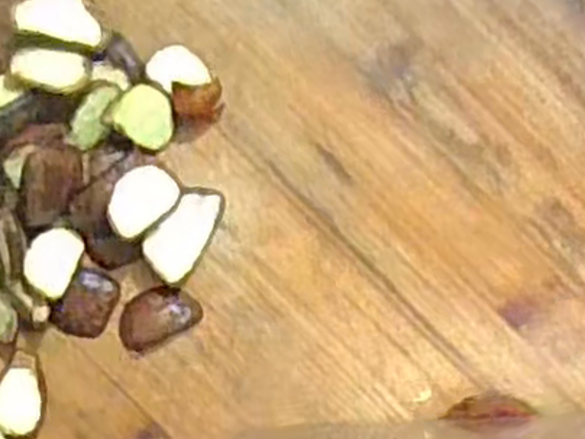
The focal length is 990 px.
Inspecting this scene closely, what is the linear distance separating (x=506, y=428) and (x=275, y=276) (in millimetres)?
80

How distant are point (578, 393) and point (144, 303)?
5.04 inches

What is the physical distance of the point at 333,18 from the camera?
0.951 feet

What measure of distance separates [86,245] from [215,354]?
1.95 inches

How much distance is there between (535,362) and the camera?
293 mm

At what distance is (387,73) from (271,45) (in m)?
0.033

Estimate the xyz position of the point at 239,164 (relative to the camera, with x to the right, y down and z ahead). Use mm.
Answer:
(-16, -16, 291)

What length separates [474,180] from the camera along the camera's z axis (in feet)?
0.954

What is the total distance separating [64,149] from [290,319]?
8.1cm

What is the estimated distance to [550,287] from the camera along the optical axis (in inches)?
11.52

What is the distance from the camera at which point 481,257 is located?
29.2 centimetres

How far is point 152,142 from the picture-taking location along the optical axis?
11.18 inches

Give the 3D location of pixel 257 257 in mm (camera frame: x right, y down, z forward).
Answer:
(-11, 11, 291)

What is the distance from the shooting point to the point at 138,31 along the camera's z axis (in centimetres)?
28.7

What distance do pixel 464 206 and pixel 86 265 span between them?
11.0 cm

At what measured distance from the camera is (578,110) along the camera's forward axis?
0.292 meters

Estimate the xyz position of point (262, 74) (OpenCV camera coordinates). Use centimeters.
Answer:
(-0.9, -4.1, 28.9)

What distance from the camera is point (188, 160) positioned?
11.50 inches
